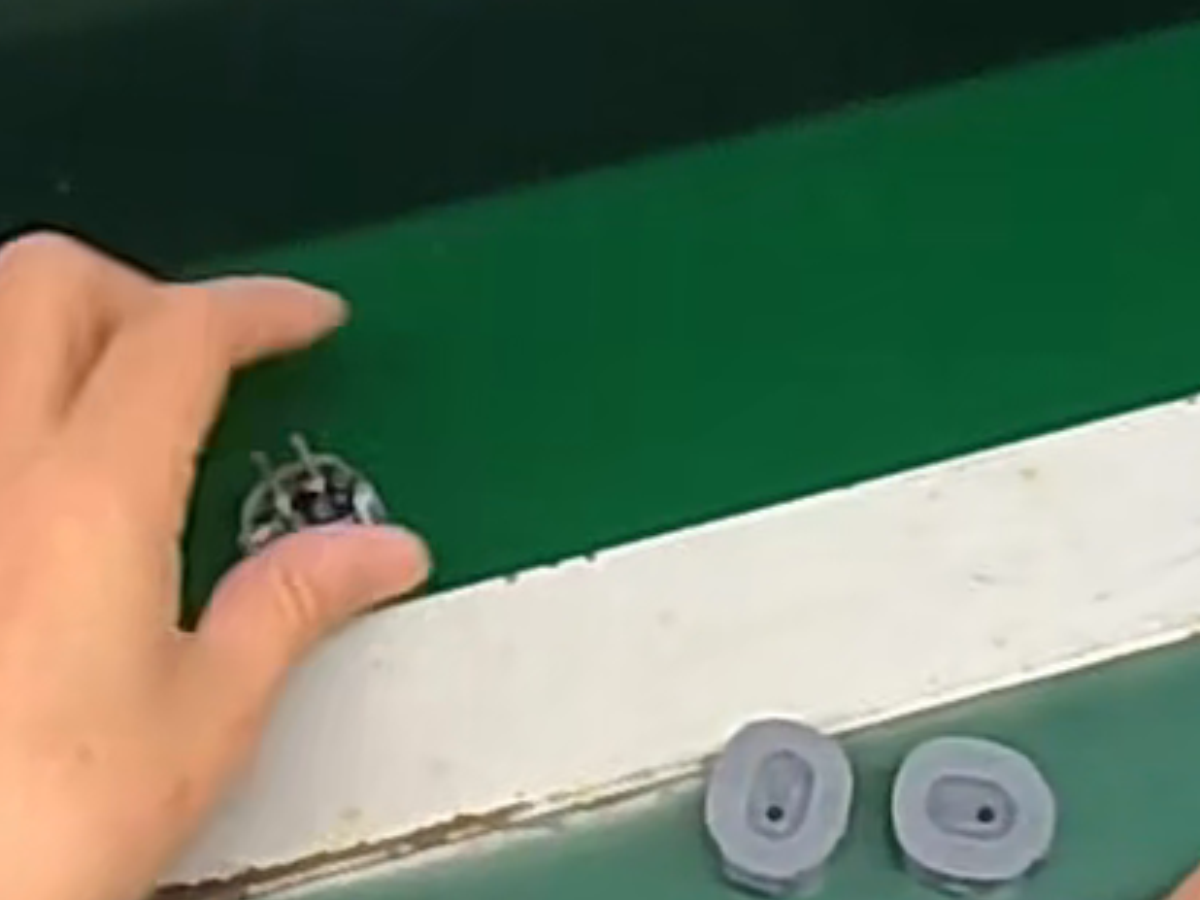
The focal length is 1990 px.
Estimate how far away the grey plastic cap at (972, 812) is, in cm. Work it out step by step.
Edge pixels: (890, 812), (1057, 812)
Real size ~ 3.0 cm
Size in pixels = 1057 - 890 = 167 px
Depth = focal length * real size / size in pixels = 1990 * 3.0 / 167 = 35.7 cm
